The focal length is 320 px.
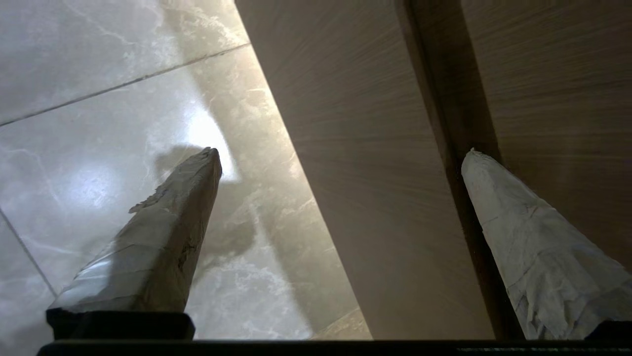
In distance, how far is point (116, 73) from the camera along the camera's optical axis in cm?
51.3

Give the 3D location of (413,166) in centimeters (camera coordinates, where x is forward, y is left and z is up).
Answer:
(17.1, -5.1, 0.7)

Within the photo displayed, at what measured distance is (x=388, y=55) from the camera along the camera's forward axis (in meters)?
0.15

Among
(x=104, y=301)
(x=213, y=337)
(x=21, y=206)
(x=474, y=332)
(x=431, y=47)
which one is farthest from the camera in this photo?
(x=213, y=337)

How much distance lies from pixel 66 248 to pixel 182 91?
0.32 m

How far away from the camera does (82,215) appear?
0.52m

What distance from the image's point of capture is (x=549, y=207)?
87 mm

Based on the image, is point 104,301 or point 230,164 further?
point 230,164

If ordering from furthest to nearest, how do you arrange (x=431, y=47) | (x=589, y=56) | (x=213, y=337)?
(x=213, y=337)
(x=431, y=47)
(x=589, y=56)

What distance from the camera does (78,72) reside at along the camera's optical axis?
49.6 cm

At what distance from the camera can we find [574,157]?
0.10m

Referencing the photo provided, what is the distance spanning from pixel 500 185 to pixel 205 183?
9.3 cm

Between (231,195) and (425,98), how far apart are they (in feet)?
1.64

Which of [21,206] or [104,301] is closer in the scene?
[104,301]

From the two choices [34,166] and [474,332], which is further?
[34,166]

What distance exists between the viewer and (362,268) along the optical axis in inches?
13.24

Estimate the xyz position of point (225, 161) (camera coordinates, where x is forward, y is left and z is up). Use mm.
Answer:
(587, 169, 34)

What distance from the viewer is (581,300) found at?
0.07m

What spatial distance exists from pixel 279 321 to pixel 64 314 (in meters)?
0.64

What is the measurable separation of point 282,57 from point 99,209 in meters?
0.44

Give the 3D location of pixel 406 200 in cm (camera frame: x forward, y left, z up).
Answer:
(19.0, -5.3, -1.2)

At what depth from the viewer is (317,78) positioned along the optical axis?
0.23 metres

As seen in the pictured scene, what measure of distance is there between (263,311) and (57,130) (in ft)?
1.55
